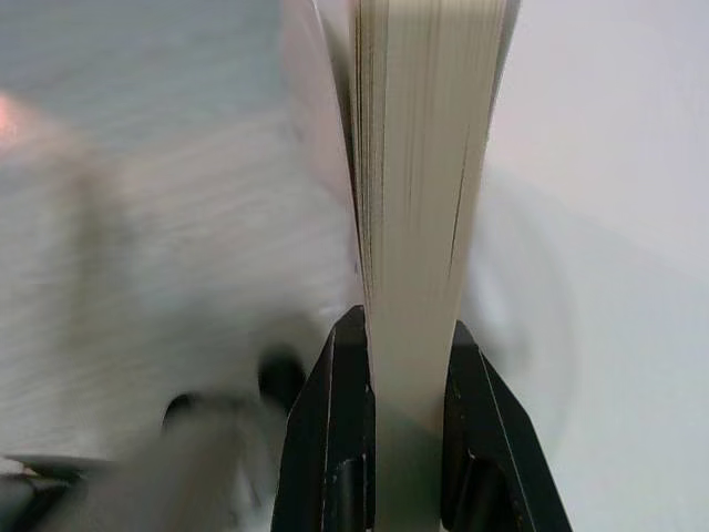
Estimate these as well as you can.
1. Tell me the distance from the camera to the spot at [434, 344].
~6.9 centimeters
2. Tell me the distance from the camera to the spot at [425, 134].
~6.0 centimeters
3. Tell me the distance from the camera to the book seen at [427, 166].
~6.2 centimeters
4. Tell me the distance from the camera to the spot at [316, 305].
~67.6 centimeters
